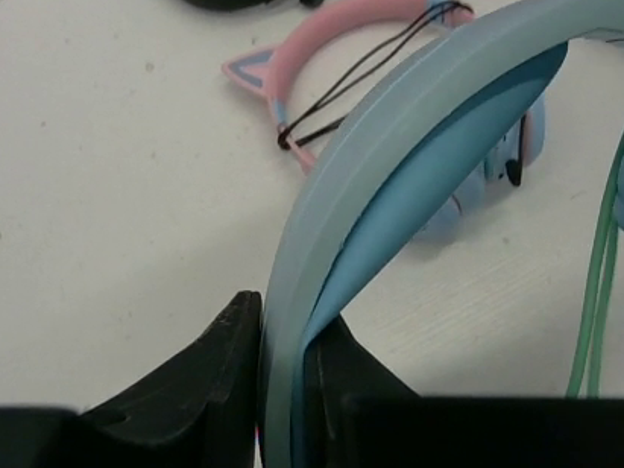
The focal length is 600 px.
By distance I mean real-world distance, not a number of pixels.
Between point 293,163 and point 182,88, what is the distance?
0.377 feet

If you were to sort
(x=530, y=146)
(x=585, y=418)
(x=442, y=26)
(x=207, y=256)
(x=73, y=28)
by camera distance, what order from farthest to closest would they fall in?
(x=73, y=28), (x=442, y=26), (x=207, y=256), (x=530, y=146), (x=585, y=418)

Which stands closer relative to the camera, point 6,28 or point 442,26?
point 442,26

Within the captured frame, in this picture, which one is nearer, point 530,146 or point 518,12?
point 518,12

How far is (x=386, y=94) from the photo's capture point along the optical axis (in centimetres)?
11.3

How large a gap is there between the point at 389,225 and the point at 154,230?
14.09 inches

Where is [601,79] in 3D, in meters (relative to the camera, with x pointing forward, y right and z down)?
(0.452, 0.221, -0.117)

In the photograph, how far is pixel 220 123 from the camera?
464 millimetres

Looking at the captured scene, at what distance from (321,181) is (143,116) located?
395 millimetres

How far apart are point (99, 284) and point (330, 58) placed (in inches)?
9.76

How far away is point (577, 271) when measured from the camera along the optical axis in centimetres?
40.2

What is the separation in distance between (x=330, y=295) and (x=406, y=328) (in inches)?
11.97

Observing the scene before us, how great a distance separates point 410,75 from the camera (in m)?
0.111

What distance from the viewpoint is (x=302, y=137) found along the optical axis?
0.439 metres

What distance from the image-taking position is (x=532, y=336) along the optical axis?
1.280 ft

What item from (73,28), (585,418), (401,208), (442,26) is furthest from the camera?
(73,28)

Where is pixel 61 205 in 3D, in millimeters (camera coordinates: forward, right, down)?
(451, -192, -22)

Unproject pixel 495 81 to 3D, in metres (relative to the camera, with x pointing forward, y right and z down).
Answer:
(0.106, 0.033, -0.027)

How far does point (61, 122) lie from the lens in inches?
18.76

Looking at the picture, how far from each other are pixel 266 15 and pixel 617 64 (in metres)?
0.280

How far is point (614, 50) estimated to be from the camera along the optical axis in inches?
18.09

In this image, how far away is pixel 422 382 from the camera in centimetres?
38.6

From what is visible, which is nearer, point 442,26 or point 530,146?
point 530,146
